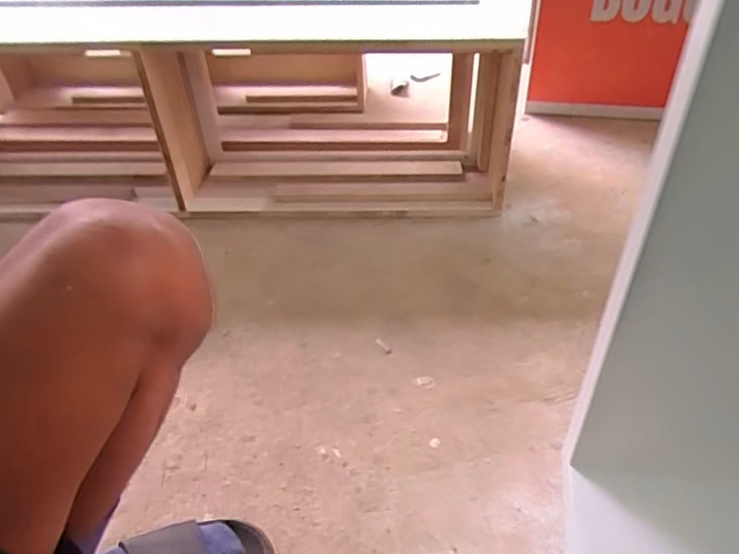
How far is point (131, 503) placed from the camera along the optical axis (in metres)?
0.68

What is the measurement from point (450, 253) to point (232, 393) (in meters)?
0.46

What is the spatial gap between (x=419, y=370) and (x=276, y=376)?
0.21 meters

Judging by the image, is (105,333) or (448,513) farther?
(448,513)

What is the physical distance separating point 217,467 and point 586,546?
21.68 inches

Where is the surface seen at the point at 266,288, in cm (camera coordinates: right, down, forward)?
(-17.3, 2.0, 95.6)

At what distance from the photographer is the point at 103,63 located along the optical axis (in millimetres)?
1678

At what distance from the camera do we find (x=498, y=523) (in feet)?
2.13

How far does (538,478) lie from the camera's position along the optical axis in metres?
0.69

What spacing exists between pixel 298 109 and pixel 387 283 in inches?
28.98

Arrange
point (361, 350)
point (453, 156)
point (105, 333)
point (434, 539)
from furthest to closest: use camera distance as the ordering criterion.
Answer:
point (453, 156) > point (361, 350) > point (434, 539) > point (105, 333)

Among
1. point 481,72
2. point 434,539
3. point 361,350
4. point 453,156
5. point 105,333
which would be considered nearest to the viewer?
point 105,333

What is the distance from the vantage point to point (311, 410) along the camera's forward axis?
79.0cm

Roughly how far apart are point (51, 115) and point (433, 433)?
1.32 metres

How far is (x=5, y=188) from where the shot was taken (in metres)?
1.19

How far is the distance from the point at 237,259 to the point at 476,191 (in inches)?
19.09

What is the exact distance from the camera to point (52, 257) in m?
0.32

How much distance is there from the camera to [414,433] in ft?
2.46

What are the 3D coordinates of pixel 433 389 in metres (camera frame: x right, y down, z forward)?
(0.093, 0.162, 0.806)

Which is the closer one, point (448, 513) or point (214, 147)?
point (448, 513)

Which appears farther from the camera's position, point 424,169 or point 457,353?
point 424,169

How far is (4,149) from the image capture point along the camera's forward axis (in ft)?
4.26

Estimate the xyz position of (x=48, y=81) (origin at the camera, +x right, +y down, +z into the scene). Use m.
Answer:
(-1.006, -0.613, 1.811)
